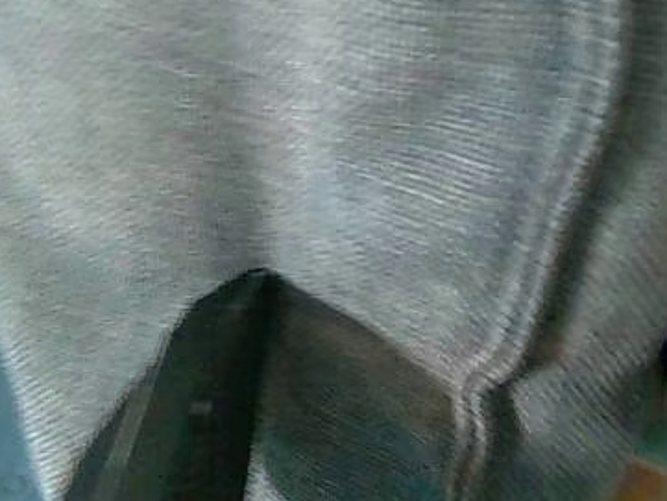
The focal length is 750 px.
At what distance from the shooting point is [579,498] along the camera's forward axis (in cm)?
9.8

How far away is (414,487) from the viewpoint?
0.335ft

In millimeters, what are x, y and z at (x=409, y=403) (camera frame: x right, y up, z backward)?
(10, -20, -99)

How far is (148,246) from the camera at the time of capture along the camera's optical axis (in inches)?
4.35

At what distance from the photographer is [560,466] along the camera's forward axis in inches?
3.75

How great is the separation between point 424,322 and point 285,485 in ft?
0.12

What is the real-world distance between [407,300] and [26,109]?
0.203ft

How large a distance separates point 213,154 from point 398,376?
38 mm

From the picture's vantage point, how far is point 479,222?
8.2 cm

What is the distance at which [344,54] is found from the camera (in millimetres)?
79

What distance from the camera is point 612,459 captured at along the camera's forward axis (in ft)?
0.31

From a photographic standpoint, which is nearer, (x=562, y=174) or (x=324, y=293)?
(x=562, y=174)

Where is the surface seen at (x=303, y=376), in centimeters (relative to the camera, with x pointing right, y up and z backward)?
(-0.4, -1.7, -10.6)

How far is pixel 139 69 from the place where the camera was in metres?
0.10

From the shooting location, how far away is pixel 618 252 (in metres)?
0.08

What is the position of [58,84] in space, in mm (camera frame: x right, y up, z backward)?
(-38, 23, -105)

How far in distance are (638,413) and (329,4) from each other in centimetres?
6.1

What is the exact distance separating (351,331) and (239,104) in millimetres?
33
